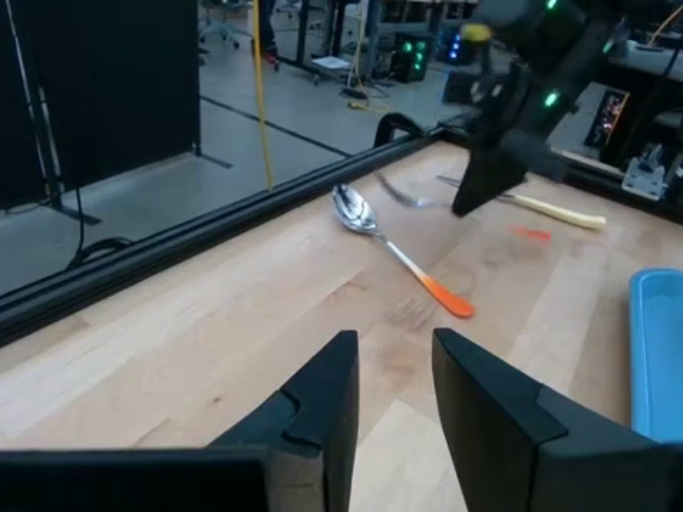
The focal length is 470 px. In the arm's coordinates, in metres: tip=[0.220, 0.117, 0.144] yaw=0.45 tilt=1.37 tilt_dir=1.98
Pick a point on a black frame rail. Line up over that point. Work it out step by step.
Black frame rail: at (174, 244)
Where the gripper would land: below the picture
Offset right in the picture ≈ -0.134 m
Offset up in the picture ≈ 0.258 m
Picture right, in the arm's axes = (cos(yaw), sin(yaw)) = (cos(0.45), sin(0.45)) = (0.900, 0.435)
Picture up, in the arm's axes = (-sin(yaw), cos(yaw)) = (-0.435, 0.900)
Move = offset right × picture right + offset up × picture up = -0.134 × (0.900, 0.435) + 0.258 × (-0.435, 0.900) = (-0.233, 0.174) m
Target = tip + move = (0.220, 0.117) + (-0.233, 0.174) = (-0.013, 0.291) m
Distance to move = √((-0.233)² + 0.174²) = 0.291 m
Lined up before the move (within 0.02 m)? 0.291 ≥ 0.02, so no
